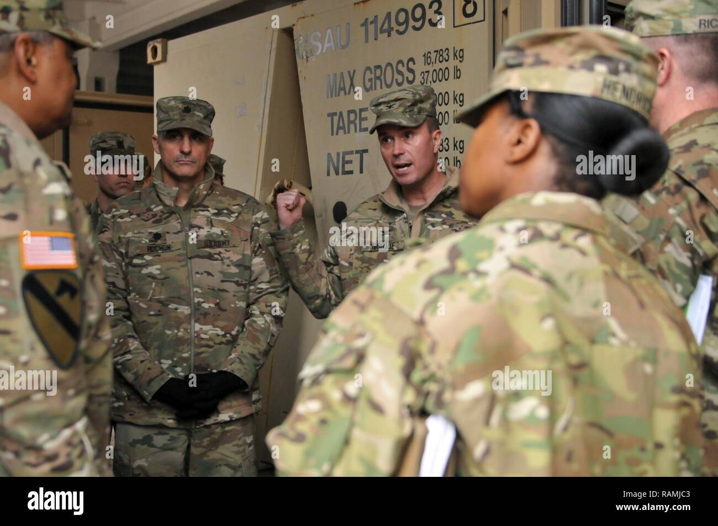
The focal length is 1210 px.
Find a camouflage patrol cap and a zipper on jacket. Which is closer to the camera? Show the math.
Camouflage patrol cap: pixel (574, 67), depth ≈ 162.6 cm
Zipper on jacket: pixel (191, 291), depth ≈ 321.2 cm
Comparison: 162.6 < 321.2
Closer: camouflage patrol cap
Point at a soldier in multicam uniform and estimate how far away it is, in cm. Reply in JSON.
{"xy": [518, 298], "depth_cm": 152.4}
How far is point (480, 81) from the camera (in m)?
3.31
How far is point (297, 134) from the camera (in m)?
4.24
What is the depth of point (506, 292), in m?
1.53
